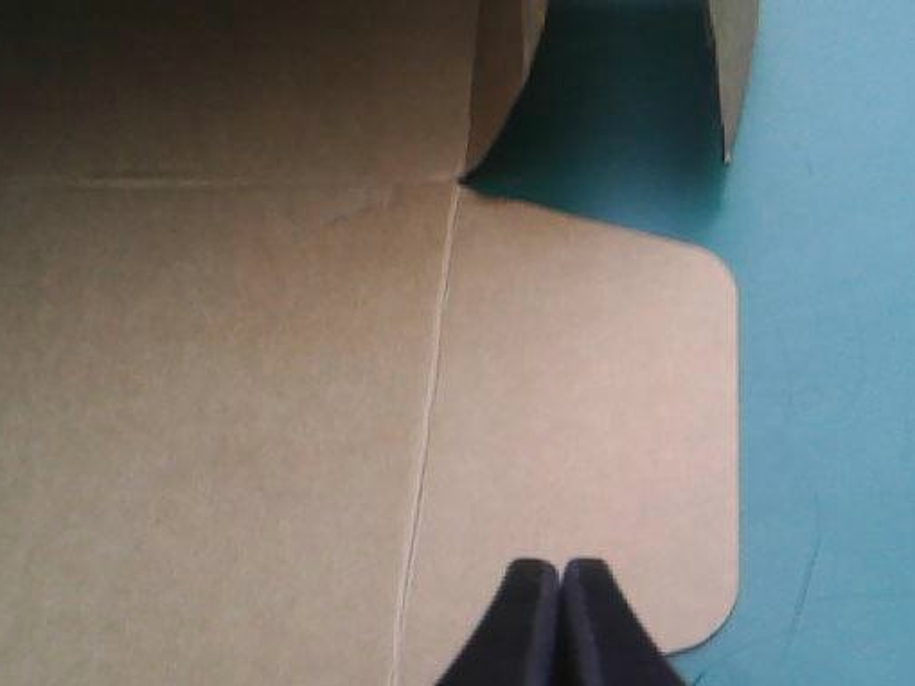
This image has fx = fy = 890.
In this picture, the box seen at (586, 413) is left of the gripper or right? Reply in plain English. The box seen at (586, 413) is positioned to the gripper's right.
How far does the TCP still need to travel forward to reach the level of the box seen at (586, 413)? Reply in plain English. The forward offset of the box seen at (586, 413) from the gripper's fingertips along the gripper's pointing direction is 154 millimeters.
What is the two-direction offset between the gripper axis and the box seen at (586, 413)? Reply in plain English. The in-plane displacement from the gripper axis to the box seen at (586, 413) amounts to 10 millimeters to the right and 32 millimeters down.
